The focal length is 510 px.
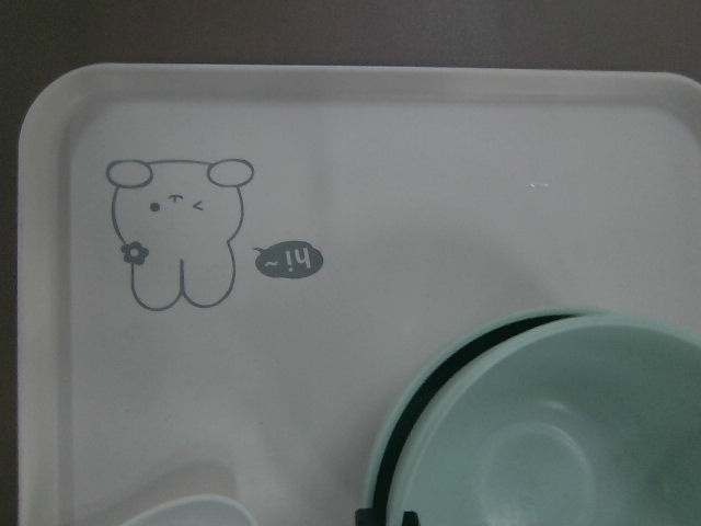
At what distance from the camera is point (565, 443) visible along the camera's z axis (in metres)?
0.206

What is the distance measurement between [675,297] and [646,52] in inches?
4.64

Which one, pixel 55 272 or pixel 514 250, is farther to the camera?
pixel 514 250

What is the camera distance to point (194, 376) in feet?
0.694

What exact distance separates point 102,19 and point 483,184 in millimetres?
180

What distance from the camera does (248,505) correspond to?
0.691 feet

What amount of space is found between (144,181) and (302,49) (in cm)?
9.0

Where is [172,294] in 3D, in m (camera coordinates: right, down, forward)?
(-0.074, 0.012, 0.213)

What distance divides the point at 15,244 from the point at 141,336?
6.3 cm

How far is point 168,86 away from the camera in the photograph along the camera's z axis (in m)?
0.216

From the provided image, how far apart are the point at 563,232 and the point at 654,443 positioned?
9.3 cm

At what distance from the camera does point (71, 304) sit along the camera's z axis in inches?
8.18

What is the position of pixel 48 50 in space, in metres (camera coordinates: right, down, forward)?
(-0.127, -0.091, 0.214)

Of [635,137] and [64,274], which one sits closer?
[64,274]

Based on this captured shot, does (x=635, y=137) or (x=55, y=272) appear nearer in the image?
(x=55, y=272)

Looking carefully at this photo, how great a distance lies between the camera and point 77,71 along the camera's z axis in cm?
21.0

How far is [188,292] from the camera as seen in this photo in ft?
0.700

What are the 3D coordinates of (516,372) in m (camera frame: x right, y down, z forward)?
(0.062, 0.040, 0.191)

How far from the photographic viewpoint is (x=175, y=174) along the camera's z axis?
0.215m

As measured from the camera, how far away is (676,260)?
23.8 centimetres

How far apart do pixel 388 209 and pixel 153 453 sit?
0.463 ft
